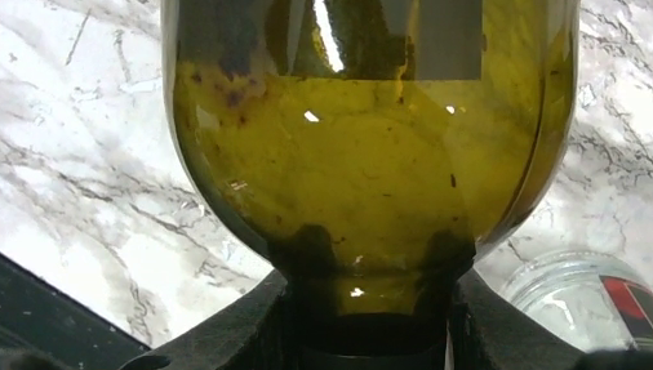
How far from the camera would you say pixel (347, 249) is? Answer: 92 millimetres
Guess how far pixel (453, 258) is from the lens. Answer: 97 millimetres
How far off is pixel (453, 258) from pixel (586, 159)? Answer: 213 millimetres
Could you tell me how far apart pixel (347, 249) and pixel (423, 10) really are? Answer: 39 millimetres
